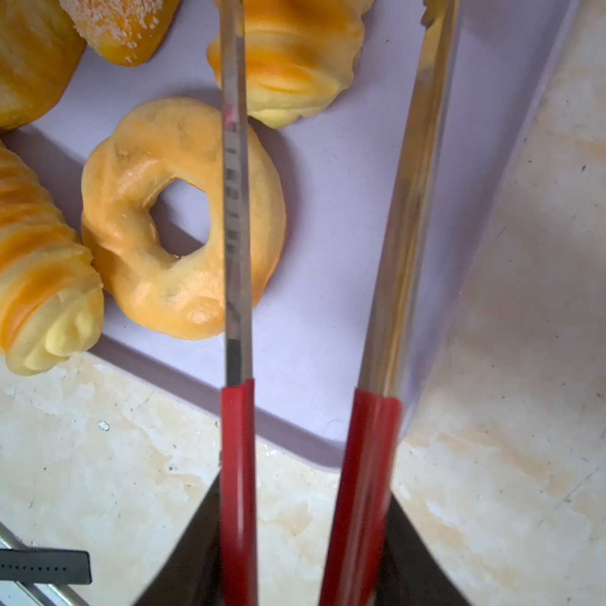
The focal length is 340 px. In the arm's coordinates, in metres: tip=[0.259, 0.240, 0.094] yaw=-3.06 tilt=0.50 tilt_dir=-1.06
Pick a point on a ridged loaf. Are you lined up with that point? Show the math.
Ridged loaf: at (0, 247)
Spot straight below the gripper: (293, 489)
Gap right in the picture ≈ -0.131 m
Gap up in the picture ≈ 0.069 m
Picture right, in the arm's axes = (cos(yaw), sin(yaw)) = (cos(-3.06), sin(-3.06)) = (-0.997, -0.082)
Picture up, in the arm's axes = (-sin(yaw), cos(yaw)) = (0.082, -0.997)
Move = gap right * picture right + gap up * picture up = -0.131 * (-0.997, -0.082) + 0.069 * (0.082, -0.997) = (0.136, -0.058) m
Target = tip + move = (0.259, 0.240) + (0.136, -0.058) = (0.395, 0.182) m
Length of the move = sqrt(0.136^2 + (-0.058)^2) = 0.148 m
Lined up (within 0.02 m)? 0.148 >= 0.02, so no
